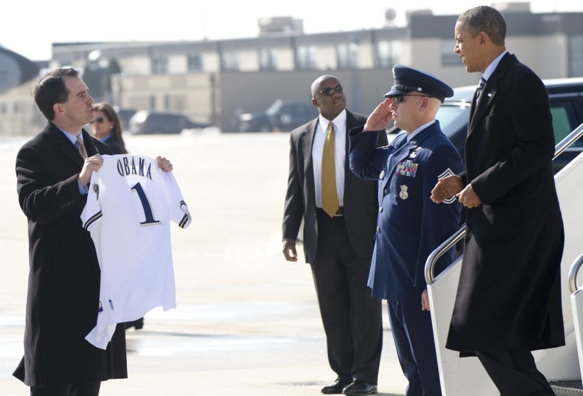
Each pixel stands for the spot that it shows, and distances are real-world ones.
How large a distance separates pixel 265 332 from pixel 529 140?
9.91 metres

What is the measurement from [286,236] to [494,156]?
544cm

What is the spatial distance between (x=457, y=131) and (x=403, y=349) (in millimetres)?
9205

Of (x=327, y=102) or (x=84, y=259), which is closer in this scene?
(x=84, y=259)

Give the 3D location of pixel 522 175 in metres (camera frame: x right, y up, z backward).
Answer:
(0.90, 0.09, -8.41)

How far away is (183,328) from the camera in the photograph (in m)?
18.7

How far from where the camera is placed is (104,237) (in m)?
9.93

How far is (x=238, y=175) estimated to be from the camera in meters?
57.5

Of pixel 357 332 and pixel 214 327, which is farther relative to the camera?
pixel 214 327

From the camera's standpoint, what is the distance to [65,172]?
32.5ft

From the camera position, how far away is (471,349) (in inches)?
344

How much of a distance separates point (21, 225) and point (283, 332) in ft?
61.1

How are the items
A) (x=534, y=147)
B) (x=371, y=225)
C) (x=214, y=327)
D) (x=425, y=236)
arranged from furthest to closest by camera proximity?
1. (x=214, y=327)
2. (x=371, y=225)
3. (x=425, y=236)
4. (x=534, y=147)

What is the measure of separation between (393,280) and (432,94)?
2.98ft

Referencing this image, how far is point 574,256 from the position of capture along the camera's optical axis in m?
10.8

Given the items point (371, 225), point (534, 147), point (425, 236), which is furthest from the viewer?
point (371, 225)

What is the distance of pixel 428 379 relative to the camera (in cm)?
1035

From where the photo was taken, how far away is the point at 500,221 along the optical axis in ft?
28.2

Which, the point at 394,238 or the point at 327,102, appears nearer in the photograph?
the point at 394,238

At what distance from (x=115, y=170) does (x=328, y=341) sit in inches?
155

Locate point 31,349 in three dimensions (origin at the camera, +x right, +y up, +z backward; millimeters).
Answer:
(-1178, -686, -9781)

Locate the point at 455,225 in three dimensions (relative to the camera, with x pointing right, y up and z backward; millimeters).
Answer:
(774, -129, -10219)

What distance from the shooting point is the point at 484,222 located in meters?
8.70
